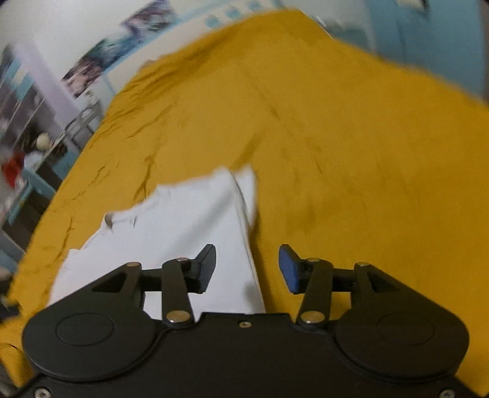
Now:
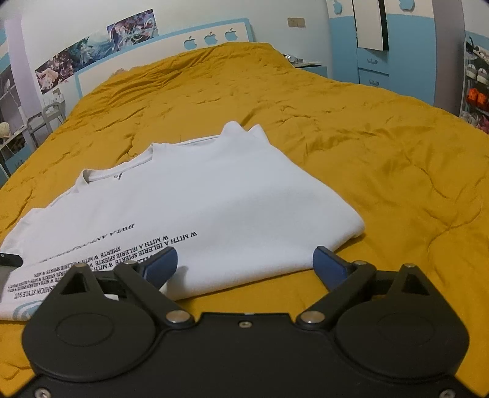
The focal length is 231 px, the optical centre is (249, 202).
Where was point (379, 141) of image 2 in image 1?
[388, 203]
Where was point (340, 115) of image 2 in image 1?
[356, 141]
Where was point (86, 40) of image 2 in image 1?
[103, 41]
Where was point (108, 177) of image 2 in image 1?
[127, 220]
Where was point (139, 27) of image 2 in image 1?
[156, 15]
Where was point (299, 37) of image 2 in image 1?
out of view
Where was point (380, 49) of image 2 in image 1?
[420, 6]
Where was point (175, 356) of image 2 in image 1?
on the gripper
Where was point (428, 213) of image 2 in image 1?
hidden
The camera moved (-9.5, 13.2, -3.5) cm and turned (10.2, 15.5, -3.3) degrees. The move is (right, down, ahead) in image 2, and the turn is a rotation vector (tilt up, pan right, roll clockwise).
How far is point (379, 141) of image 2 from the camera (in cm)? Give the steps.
Match in image 1: (388, 203)
Lens distortion: too large to triangulate
Depth ≈ 27.3 cm
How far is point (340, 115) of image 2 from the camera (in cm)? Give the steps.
Match in image 1: (356, 141)
Lens distortion: too large to triangulate
Depth ≈ 37.2 cm
